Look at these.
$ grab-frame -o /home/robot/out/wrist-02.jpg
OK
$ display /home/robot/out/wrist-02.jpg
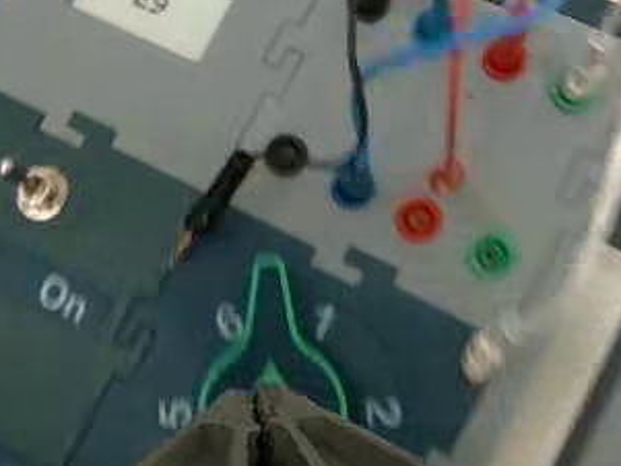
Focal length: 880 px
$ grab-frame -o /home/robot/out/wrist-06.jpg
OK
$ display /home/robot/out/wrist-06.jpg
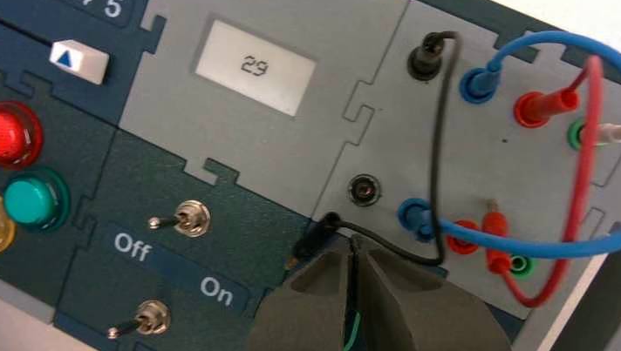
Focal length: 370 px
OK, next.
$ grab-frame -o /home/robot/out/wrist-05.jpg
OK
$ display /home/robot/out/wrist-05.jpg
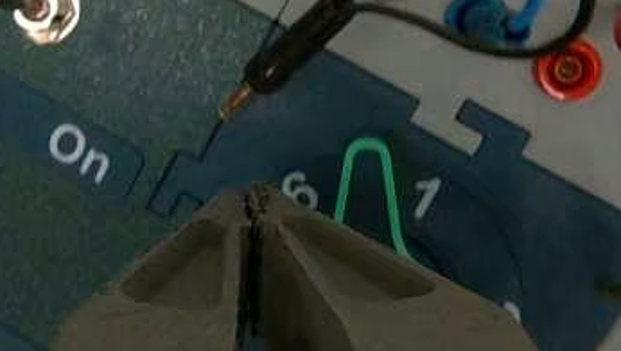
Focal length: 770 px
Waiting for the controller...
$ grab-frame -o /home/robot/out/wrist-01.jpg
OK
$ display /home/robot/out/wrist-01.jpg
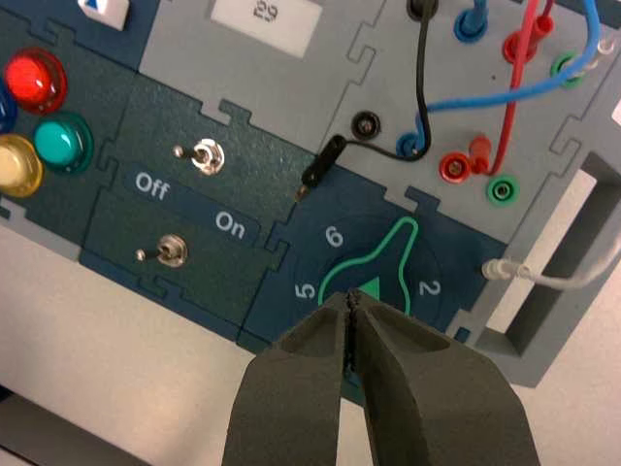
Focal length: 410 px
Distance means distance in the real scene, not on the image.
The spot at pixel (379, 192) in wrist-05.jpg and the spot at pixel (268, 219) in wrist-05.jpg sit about 63 millimetres from each other.
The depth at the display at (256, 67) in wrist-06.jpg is 162 millimetres.
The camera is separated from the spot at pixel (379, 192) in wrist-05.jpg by 180 millimetres.
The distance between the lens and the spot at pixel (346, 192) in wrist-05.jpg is 181 millimetres.
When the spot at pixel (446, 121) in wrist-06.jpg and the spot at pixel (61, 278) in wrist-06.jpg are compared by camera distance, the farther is the spot at pixel (61, 278) in wrist-06.jpg.
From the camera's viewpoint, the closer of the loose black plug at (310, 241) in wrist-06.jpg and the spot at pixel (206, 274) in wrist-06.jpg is the loose black plug at (310, 241) in wrist-06.jpg.
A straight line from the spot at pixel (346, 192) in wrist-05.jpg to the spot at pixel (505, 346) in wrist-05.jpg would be 99 millimetres long.
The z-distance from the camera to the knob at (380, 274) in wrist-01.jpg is 201 millimetres.
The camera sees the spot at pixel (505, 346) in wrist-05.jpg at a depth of 83 millimetres.
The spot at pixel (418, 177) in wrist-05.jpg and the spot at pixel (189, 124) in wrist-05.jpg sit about 54 millimetres from each other.
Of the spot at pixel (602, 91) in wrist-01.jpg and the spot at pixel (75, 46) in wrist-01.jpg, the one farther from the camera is the spot at pixel (75, 46) in wrist-01.jpg.
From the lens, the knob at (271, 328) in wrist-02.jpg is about 266 millimetres away.
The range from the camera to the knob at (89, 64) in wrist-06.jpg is 163 millimetres.
